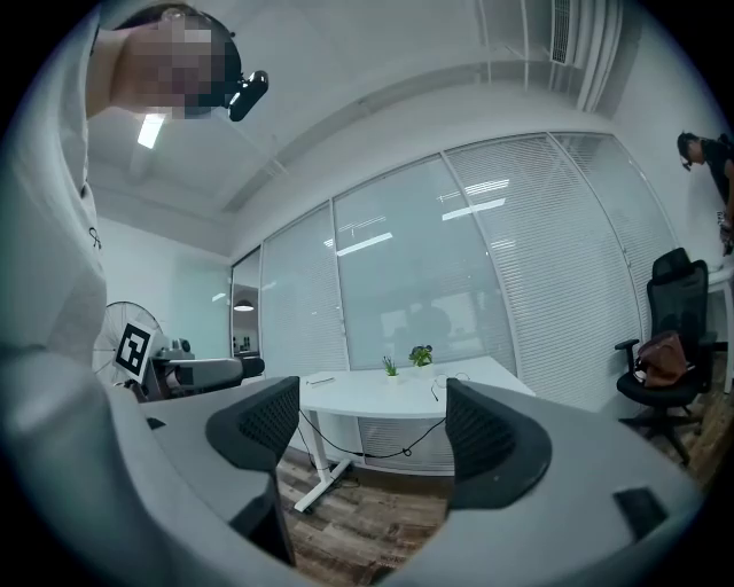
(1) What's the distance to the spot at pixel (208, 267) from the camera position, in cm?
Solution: Maybe 201.9 centimetres.
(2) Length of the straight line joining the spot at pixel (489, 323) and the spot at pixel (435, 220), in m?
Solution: They're about 0.761 metres apart.
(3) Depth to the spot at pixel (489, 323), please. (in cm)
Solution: Depth: 88.7 centimetres.
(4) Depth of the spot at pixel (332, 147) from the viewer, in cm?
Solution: I'd say 171.4 centimetres.
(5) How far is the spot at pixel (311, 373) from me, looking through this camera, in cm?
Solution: The spot at pixel (311, 373) sits about 135.4 centimetres away.
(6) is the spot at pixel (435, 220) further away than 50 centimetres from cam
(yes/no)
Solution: Yes.
